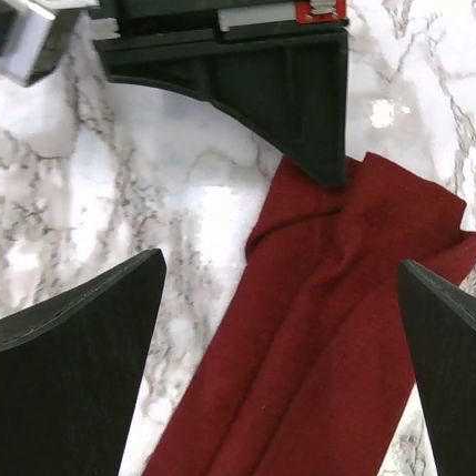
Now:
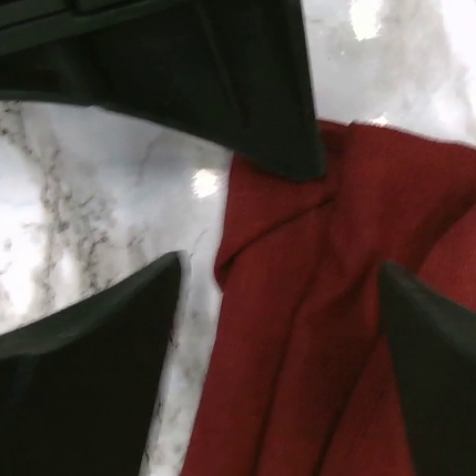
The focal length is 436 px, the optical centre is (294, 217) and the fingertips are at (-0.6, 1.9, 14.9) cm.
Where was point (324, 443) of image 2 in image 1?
[295, 384]
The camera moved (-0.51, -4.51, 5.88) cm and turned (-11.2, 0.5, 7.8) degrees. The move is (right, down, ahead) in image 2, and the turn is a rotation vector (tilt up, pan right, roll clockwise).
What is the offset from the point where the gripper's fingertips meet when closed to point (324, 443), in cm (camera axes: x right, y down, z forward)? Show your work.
Match in image 1: (295, 384)
Lens distortion: small
Corrected for the turn = (295, 384) rotated by (11.2, -0.5, -7.8) degrees = (307, 291)
Parallax in y = 291 - 443 = -152 px
Pixels from centre = 291 - 217 = 74 px
Depth = (focal length * move down - pixels from centre * move ahead) / parallax = (436 * (-4.51) - 74 * 5.88) / (-152) = (-1966.36 - 435.12) / (-152) = -2401.48 / (-152) = 15.8 cm
Right of the camera = (x - centre x) * depth / focal length = (324 - 294) * 15.8 / 436 = 1.1 cm
Down from the camera = (y - centre y) * depth / focal length = (443 - 217) * 15.8 / 436 = 8.2 cm
From the fingertips = (right, down, depth) - fingertips = (1.1, 8.2, 15.8) - (-0.6, 1.9, 14.9) = (1.7, 6.3, 0.9) cm
If I closed now, would that point be between the fingertips? no
